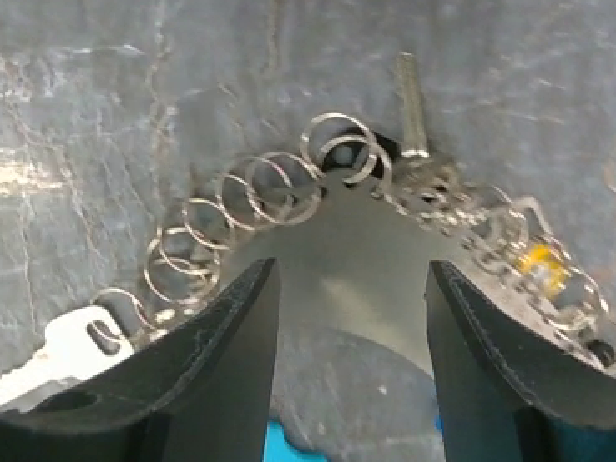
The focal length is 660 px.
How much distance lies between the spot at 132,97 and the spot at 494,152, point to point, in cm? 11.8
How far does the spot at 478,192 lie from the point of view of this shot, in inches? 8.7
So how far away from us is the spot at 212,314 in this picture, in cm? 11.7
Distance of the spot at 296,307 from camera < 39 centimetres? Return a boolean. True
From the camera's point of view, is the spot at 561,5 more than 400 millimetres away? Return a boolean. False
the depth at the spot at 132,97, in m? 0.187
